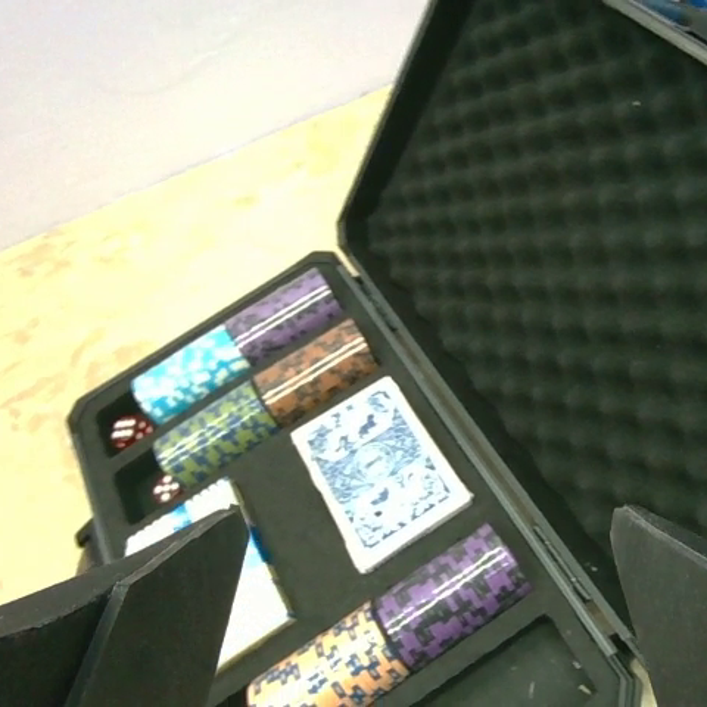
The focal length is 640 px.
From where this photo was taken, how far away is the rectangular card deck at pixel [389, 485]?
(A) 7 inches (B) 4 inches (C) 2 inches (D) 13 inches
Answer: D
